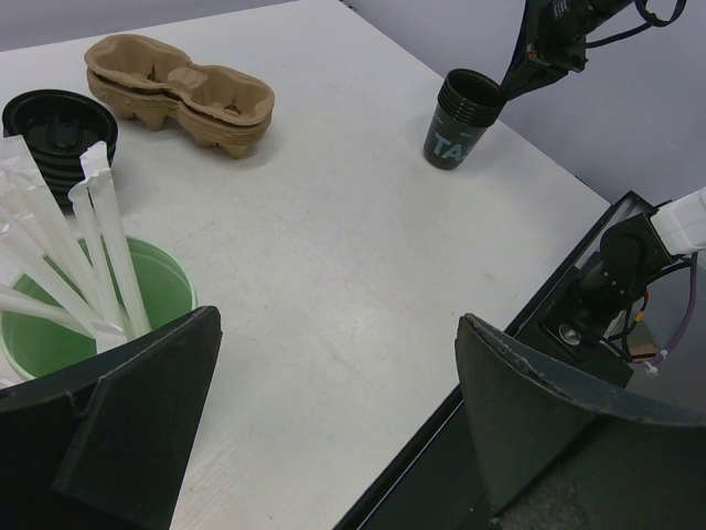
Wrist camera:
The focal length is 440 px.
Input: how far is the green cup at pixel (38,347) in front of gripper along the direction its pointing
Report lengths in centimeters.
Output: 4.7 cm
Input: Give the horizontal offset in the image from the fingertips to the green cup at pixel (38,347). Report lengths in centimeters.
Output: 19.0 cm to the left
